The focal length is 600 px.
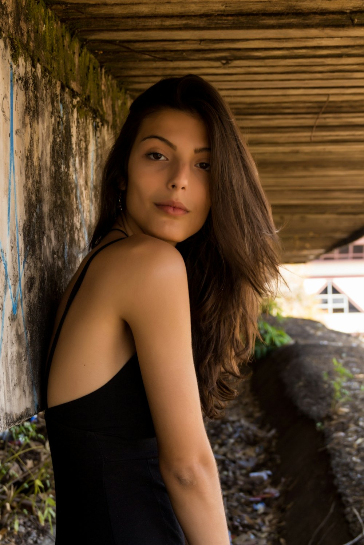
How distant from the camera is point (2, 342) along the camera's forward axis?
169 cm

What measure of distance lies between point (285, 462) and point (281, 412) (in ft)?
4.19

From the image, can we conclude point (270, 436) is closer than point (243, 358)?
No

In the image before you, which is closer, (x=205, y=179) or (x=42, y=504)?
(x=205, y=179)

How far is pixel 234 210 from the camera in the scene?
2051 mm

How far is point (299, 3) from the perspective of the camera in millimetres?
2342

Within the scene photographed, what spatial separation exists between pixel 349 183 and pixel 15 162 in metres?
5.26

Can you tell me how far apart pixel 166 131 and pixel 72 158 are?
1.99 ft

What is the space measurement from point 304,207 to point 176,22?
5.55 metres

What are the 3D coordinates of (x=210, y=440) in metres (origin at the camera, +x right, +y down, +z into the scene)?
(0.32, 1.91, 6.83)

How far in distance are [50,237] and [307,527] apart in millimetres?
3388

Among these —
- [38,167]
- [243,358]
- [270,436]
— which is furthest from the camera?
[270,436]

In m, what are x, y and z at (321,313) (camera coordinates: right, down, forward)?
(4.23, 1.24, 18.25)

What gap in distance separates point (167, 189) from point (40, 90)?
0.57m

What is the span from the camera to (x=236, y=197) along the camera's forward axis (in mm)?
2037

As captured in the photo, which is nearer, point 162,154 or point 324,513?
point 162,154

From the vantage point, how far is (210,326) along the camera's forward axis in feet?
7.49

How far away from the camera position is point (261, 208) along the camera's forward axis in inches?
85.0

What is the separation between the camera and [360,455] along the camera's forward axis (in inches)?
193

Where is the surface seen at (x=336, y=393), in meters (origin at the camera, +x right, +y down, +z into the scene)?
(1.69, 1.32, 6.58)

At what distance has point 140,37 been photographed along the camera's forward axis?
2.68 meters

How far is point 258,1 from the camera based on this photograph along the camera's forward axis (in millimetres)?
2303

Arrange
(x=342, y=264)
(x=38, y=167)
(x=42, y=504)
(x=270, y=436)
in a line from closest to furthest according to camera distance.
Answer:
(x=38, y=167) → (x=42, y=504) → (x=270, y=436) → (x=342, y=264)
